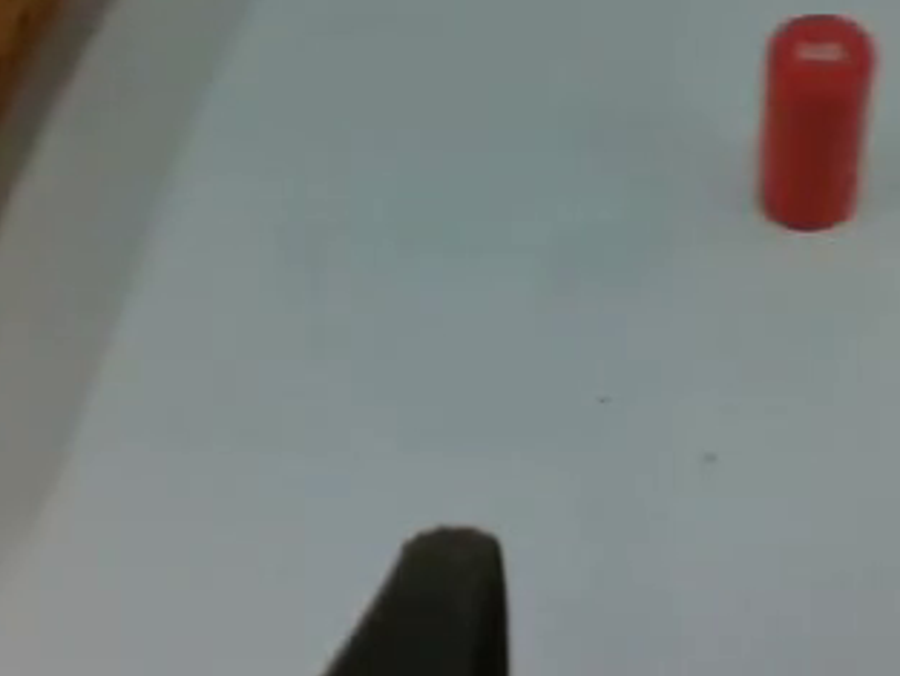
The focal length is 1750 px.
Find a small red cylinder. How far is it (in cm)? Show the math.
Position in the image: (820, 56)
Edges: (765, 119), (862, 125)
Size in the image = √((862 - 765)² + (125 - 119)²) = 97 px
Actual size ≈ 2.5 cm
Distance from the camera = focal length × actual size / size in the image = 1750 × 2.5 / 97 = 45.1 cm
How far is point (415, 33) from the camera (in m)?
0.554
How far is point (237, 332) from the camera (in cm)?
48.2
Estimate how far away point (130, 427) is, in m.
0.464
